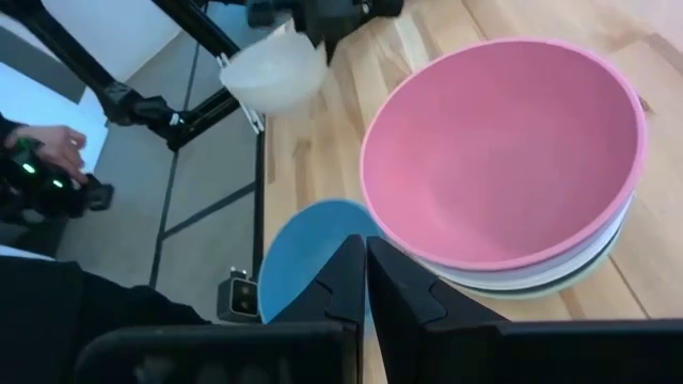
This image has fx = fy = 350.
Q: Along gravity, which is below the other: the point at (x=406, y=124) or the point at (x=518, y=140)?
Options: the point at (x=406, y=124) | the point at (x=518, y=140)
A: the point at (x=518, y=140)
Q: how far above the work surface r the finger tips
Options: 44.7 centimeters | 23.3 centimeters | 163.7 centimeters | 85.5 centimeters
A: 23.3 centimeters
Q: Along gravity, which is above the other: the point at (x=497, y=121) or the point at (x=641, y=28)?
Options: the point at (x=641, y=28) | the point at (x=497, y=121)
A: the point at (x=497, y=121)
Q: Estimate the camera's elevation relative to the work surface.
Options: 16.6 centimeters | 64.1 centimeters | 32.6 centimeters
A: 32.6 centimeters
